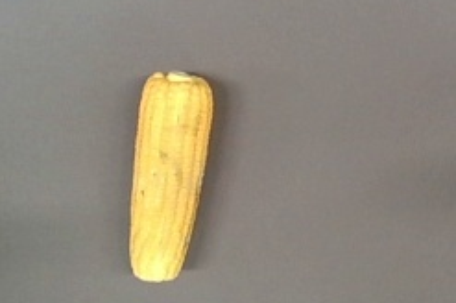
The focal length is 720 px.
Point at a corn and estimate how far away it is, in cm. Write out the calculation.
Location: (176, 113)
Opposite edges: (157, 282), (180, 72)
Size in pixels = sqrt((180 - 157)^2 + (282 - 72)^2) = 211 px
Physical size: about 15.5 cm
Depth = focal length * physical size / size in pixels = 720 * 15.5 / 211 = 52.9 cm
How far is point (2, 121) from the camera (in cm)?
54.0
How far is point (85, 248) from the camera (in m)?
0.557
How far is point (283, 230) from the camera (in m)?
0.550
